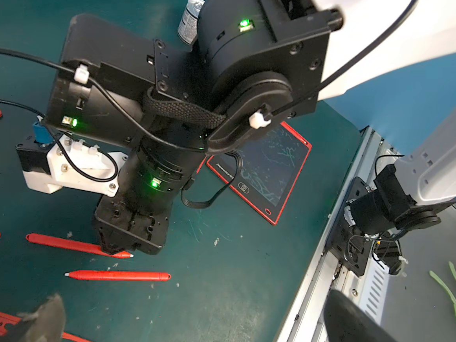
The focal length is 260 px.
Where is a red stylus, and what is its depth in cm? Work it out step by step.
Position in the image: (35, 238)
Endpoints: (26, 236), (132, 256)
Size in pixels = √((132 − 26)² + (256 − 236)²) = 108 px
Physical size ≈ 11.5 cm
Depth = focal length × physical size / size in pixels = 260 × 11.5 / 108 = 27.7 cm
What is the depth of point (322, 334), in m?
0.351
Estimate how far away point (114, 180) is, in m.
0.230
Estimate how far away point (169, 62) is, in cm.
17.4
